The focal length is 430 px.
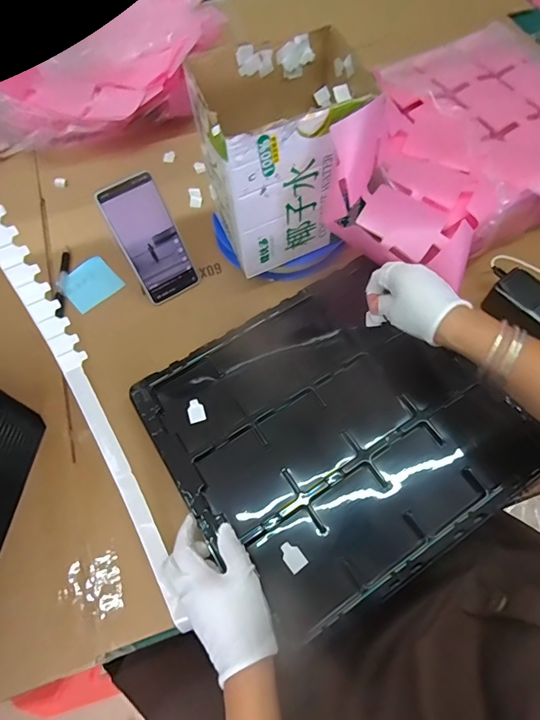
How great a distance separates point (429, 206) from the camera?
51.7 cm

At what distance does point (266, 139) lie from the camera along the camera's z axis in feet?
1.39

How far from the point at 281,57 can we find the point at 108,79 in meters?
0.42

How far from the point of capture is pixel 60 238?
2.243 feet

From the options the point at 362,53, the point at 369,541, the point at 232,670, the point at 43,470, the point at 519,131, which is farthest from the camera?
the point at 362,53

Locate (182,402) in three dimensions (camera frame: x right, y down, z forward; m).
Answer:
(-0.106, 0.051, 0.519)

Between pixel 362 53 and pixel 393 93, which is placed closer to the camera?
pixel 393 93

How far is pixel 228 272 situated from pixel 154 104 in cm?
35.2

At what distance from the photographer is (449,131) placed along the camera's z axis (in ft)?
1.89

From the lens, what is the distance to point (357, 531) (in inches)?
17.46

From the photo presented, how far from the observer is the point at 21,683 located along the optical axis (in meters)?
0.42

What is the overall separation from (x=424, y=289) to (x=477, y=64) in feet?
1.45

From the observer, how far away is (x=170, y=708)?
491mm

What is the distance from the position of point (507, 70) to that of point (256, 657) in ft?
2.66

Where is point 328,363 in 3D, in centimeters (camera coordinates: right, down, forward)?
(7.2, 0.4, 53.2)

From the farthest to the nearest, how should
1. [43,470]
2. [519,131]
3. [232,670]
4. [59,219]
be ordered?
[59,219], [519,131], [43,470], [232,670]

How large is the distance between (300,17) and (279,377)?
3.400ft

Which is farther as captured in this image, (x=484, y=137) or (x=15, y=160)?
(x=15, y=160)

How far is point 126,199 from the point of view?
54.0cm

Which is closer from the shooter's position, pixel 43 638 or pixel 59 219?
pixel 43 638

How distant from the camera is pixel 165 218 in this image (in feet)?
1.88

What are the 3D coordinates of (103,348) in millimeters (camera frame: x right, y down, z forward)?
(-225, -15, 583)

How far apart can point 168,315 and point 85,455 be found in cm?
21.4
